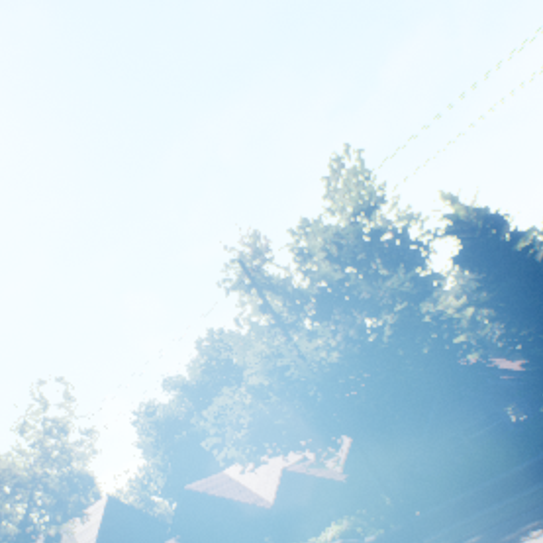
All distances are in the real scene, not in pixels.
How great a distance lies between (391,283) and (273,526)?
18.4 metres

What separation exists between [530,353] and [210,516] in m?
22.5

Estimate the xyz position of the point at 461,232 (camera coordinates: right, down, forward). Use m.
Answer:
(7.14, -1.14, 26.76)

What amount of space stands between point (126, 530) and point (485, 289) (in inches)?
1382

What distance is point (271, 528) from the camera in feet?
119

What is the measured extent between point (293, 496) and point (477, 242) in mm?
17361

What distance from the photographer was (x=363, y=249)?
24.8m

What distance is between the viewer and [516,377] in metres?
31.5

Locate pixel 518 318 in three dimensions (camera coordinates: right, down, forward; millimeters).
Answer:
(9061, 2129, 25554)

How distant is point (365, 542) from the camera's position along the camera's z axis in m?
20.7

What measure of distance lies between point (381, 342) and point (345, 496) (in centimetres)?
1315

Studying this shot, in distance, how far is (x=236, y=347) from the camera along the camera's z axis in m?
29.1

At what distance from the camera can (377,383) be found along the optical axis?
24895 millimetres

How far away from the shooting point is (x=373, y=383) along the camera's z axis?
2477 centimetres

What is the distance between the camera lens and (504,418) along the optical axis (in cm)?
3099

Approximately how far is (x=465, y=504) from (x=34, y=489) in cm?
2625

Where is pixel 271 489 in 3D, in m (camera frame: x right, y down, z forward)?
(-0.06, 13.78, 37.89)

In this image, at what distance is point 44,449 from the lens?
132ft
